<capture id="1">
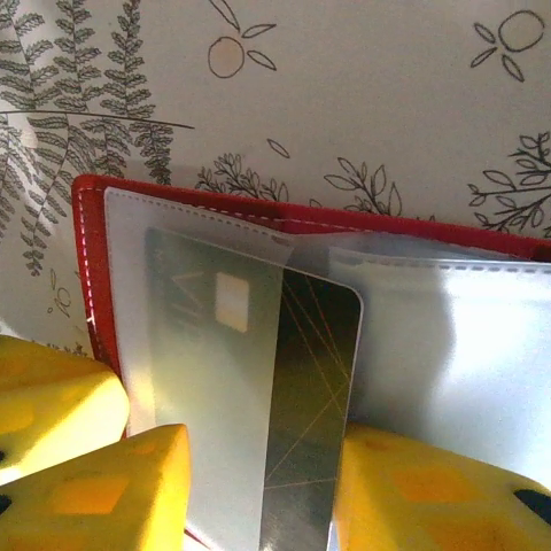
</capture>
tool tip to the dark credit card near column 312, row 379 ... 2.2 centimetres
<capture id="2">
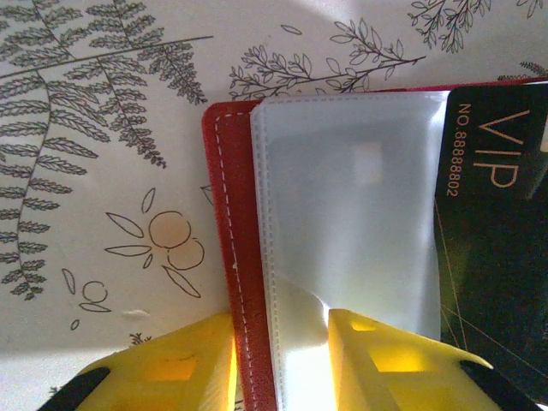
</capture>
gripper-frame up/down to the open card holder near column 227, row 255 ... up 2.3 centimetres
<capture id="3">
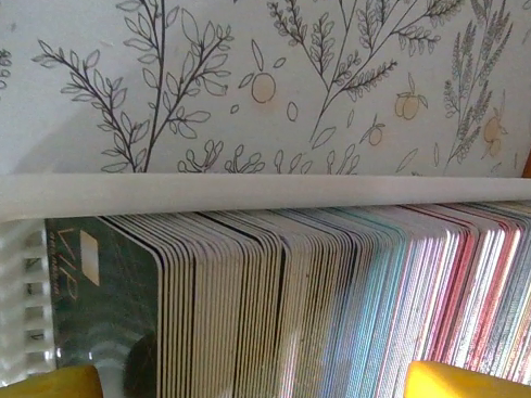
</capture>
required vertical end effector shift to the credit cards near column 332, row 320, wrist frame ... up 1.0 centimetres
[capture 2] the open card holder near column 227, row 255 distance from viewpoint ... 8.6 centimetres
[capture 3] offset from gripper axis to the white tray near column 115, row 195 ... left 2.6 centimetres; up 4.3 centimetres
